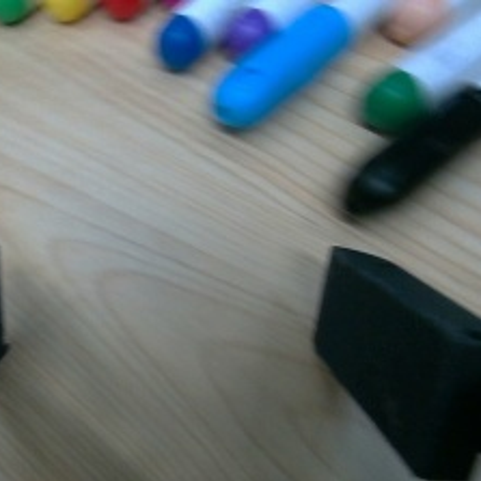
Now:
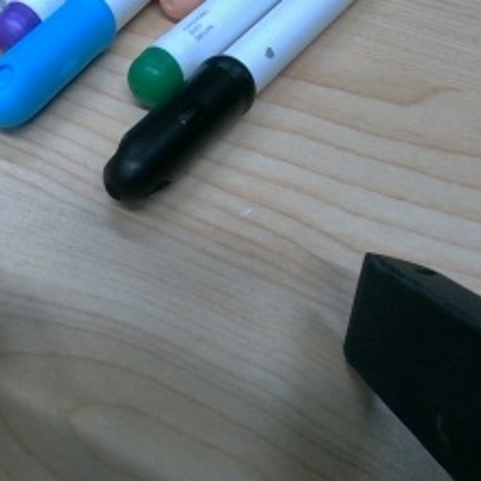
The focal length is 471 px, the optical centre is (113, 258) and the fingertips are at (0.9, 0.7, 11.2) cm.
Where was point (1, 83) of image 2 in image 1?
[239, 85]
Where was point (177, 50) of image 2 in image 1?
[428, 78]
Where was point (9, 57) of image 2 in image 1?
[246, 61]
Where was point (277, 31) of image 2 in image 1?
out of view
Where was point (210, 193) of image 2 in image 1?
[437, 222]
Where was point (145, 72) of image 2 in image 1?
[386, 94]
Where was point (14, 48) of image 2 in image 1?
[249, 53]
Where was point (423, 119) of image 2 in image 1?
out of view
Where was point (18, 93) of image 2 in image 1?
[254, 98]
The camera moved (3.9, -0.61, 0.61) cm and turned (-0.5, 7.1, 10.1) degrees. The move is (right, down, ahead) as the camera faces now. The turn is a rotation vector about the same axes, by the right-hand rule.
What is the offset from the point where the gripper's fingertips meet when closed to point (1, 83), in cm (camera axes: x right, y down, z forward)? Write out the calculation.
Same point in image 1: (239, 85)
Lens distortion: small
With the camera's turn undone = (239, 85) rotated by (0.5, -7.1, -10.1) degrees = (147, 70)
Shift in x = 147 - 1 = 146 px
Pixels from centre = 147 - 113 = 34 px
Depth = (focal length * move right - pixels from centre * move ahead) / shift = (471 * 3.9 - 34 * 0.61) / 146 = (1836.9 - 20.74) / 146 = 1816.16 / 146 = 12.4 cm
Right of the camera = (x - centre x) * depth / focal length = (1 - 113) * 12.4 / 471 = -2.9 cm
Down from the camera = (y - centre y) * depth / focal length = (83 - 258) * 12.4 / 471 = -4.6 cm
Offset = (right, down, depth) - fingertips = (-2.9, -4.6, 12.4) - (0.9, 0.7, 11.2) = (-3.8, -5.3, 1.2) cm
Between the fingers? no
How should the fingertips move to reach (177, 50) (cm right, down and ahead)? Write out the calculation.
Same point in image 1: (428, 78)
Lens distortion: small
With the camera's turn undone = (428, 78) rotated by (0.5, -7.1, -10.1) degrees = (317, 41)
Shift in x = 317 - 177 = 140 px
Pixels from centre = 317 - 113 = 204 px
Depth = (focal length * move right - pixels from centre * move ahead) / shift = (471 * 3.9 - 204 * 0.61) / 140 = (1836.9 - 124.44) / 140 = 1712.46 / 140 = 12.2 cm
Right of the camera = (x - centre x) * depth / focal length = (177 - 113) * 12.2 / 471 = 1.7 cm
Down from the camera = (y - centre y) * depth / focal length = (50 - 258) * 12.2 / 471 = -5.4 cm
Offset = (right, down, depth) - fingertips = (1.7, -5.4, 12.2) - (0.9, 0.7, 11.2) = (0.8, -6.1, 1.0) cm
Between the fingers? no
